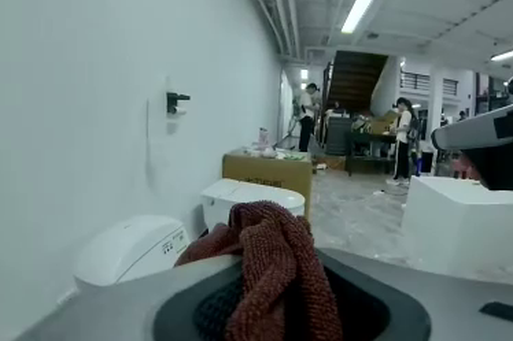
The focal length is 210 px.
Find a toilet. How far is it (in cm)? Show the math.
Pixel: (228, 192)
Endpoints: (203, 207), (295, 192)
Size in the image = √((295 − 203)² + (207 − 192)²) = 93 px
True size ≈ 66.4 cm
Distance = focal length × true size / size in the image = 210 × 66.4 / 93 = 149.9 cm
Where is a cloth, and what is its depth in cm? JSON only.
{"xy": [290, 299], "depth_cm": 7.6}
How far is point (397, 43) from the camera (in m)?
3.766
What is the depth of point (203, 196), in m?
1.283
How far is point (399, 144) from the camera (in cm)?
354.6
